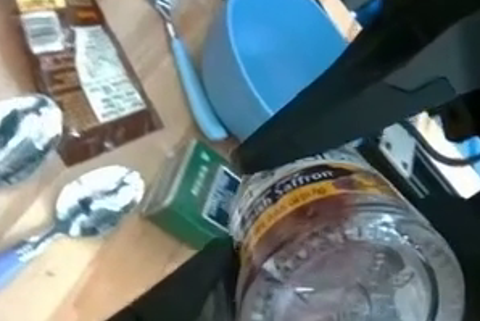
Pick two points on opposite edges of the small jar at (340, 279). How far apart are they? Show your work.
Physical size ≈ 3.9 cm
Opposite edges: (238, 286), (461, 271)
Apparent size = √((461 - 238)² + (286 - 271)²) = 224 px
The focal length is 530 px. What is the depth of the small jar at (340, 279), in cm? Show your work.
Depth = focal length × physical size / apparent size = 530 × 3.9 / 224 = 9.2 cm
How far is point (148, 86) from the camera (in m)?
0.373
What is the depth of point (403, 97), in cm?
12.1
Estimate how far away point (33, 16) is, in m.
0.300
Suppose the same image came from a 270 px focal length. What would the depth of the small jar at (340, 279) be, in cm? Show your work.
Depth = focal length × physical size / apparent size = 270 × 3.9 / 224 = 4.7 cm
